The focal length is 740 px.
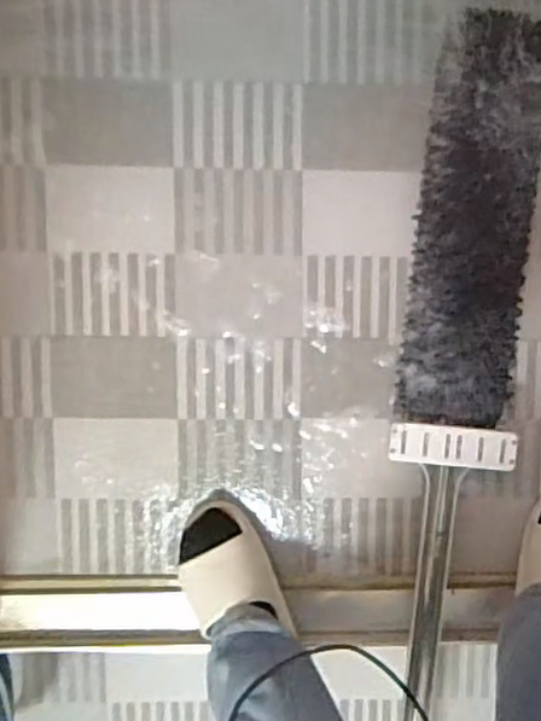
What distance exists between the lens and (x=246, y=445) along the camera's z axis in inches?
36.53

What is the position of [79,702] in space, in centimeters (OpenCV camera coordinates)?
(-27.5, 50.8, 119.1)

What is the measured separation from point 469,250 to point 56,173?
49.0 cm

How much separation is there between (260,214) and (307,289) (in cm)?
10.5

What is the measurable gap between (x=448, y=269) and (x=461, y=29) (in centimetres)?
28.0

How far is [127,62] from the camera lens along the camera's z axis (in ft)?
2.870

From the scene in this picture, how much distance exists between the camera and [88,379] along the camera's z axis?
935 mm

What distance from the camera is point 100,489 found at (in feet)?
3.138

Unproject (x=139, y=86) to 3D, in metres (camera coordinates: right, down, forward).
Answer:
(-0.147, -0.318, 0.876)

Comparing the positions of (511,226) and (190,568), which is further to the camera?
(190,568)

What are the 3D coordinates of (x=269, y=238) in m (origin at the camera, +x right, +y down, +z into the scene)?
(0.003, -0.146, 0.886)

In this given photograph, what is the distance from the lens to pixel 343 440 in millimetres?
915

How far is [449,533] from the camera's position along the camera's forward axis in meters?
0.869

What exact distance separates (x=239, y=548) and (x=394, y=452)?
0.230 m

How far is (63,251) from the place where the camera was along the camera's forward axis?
91.9 cm

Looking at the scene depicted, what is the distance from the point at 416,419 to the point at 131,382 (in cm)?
34.6

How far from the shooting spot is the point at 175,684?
116.8cm

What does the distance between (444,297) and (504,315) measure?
72mm

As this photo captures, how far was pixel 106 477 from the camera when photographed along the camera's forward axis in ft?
3.130

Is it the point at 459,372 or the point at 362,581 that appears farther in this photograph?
the point at 362,581
